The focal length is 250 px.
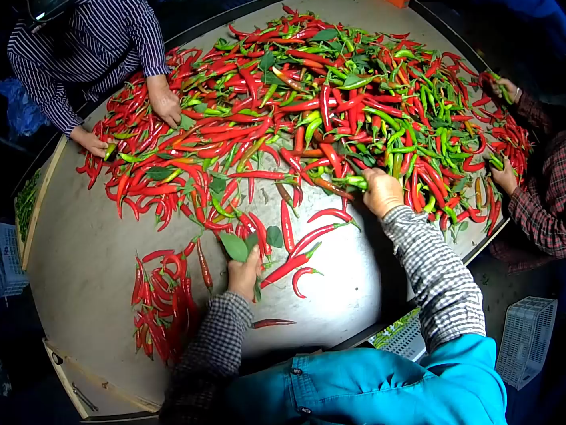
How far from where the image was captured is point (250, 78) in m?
0.573

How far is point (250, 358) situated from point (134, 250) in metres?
0.440

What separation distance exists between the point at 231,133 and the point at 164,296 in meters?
0.472

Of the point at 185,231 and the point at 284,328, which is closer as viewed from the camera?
the point at 284,328

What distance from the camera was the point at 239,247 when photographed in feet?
1.592

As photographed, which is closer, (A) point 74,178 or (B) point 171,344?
(B) point 171,344

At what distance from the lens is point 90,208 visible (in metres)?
0.666

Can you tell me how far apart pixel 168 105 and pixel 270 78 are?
28.9cm

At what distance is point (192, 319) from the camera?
570 millimetres

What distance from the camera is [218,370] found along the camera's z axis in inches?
12.96

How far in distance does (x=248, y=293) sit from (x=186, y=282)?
221mm

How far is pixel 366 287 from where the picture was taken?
1.819 feet

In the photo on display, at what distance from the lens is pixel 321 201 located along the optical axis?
60.5 cm

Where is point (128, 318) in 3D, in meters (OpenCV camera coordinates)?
(-0.455, 0.311, 0.572)

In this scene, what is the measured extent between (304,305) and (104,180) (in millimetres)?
752

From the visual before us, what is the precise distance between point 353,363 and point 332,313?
29.0 cm

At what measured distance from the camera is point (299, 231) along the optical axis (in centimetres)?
59.0

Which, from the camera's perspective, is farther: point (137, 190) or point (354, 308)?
point (137, 190)

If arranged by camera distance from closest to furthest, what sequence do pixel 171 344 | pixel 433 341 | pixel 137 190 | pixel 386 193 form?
pixel 433 341, pixel 386 193, pixel 171 344, pixel 137 190

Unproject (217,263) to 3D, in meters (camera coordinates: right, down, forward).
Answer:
(-0.164, 0.129, 0.598)

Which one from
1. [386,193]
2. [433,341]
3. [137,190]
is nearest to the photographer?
[433,341]

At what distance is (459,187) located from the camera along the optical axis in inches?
18.93

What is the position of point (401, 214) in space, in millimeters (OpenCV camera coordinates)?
(215, 2, 409)
